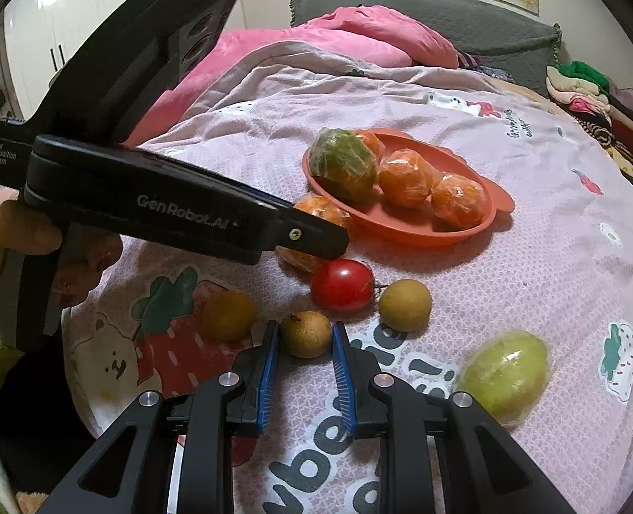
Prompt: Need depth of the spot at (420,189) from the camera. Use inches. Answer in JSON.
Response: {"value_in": 6.3}

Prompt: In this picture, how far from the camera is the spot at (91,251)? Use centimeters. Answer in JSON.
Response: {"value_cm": 8.4}

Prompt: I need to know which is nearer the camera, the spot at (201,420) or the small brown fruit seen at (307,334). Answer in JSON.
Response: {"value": "spot at (201,420)"}

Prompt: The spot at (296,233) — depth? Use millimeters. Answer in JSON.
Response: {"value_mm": 111}

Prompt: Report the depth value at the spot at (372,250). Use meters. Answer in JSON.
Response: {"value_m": 0.155}

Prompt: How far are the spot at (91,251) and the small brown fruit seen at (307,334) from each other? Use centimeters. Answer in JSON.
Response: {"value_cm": 10.3}

